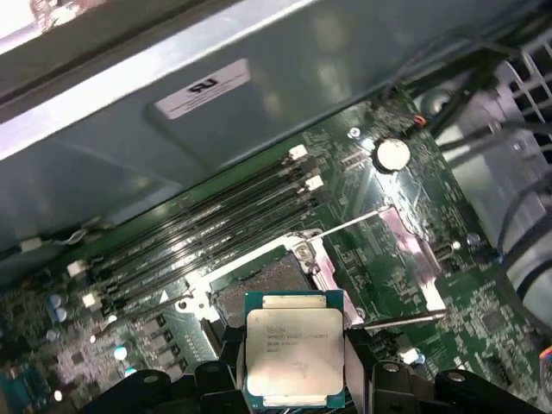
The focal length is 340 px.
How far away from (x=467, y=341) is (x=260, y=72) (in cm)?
20.8

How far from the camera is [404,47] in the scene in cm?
16.8

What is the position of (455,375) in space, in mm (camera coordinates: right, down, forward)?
(54, 50, 102)

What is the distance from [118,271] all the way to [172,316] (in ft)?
0.15

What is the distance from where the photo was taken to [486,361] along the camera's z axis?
21.5 cm

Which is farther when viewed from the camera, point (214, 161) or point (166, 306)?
point (166, 306)

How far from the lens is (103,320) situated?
0.691 ft

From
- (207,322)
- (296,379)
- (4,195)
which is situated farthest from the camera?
(207,322)

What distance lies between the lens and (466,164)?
23.4cm

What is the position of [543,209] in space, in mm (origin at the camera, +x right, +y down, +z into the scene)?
(184, -1, 232)

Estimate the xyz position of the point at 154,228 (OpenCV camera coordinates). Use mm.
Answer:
(-77, 11, 217)

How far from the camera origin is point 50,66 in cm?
6.8

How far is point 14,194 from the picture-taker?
0.12 meters

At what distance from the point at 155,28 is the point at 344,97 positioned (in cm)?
15.5

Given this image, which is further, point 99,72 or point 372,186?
point 372,186

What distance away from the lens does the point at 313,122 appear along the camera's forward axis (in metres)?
0.22

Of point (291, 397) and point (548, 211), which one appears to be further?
point (548, 211)

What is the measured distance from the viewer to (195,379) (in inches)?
4.05

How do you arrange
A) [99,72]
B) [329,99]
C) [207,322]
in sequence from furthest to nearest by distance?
[207,322] > [329,99] > [99,72]

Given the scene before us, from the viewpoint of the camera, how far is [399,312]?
216 millimetres

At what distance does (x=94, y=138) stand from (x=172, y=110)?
0.084 feet

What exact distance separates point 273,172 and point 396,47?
96 millimetres

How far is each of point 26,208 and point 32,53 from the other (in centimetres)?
8.7
